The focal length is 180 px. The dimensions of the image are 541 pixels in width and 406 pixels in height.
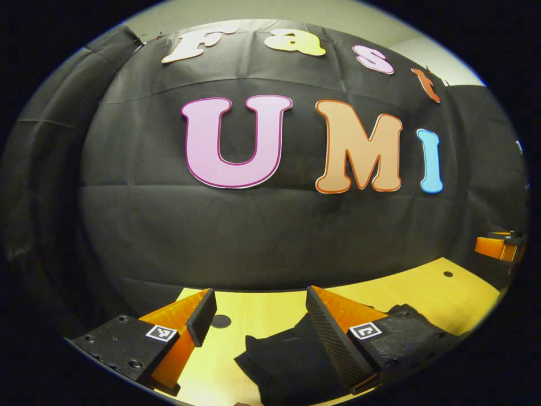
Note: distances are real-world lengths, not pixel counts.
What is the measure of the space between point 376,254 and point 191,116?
0.785 meters

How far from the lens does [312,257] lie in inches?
19.69

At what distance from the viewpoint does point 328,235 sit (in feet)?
1.628

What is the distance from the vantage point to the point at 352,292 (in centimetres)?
43.4

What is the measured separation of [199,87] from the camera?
0.409m

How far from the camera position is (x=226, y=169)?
0.448 meters

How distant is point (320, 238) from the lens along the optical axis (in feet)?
1.624

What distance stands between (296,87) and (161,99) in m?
0.429

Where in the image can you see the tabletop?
[408, 290]

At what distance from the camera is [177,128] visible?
16.60 inches

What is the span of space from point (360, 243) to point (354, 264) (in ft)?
0.286

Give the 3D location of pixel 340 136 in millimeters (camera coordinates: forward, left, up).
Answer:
(430, -191, 206)

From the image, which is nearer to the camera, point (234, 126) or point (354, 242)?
point (234, 126)

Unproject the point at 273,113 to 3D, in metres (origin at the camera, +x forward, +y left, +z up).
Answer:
(0.426, -0.011, 0.275)

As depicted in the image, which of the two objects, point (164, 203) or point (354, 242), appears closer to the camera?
point (164, 203)

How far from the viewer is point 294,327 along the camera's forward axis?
0.299 m

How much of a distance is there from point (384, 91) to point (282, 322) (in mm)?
861
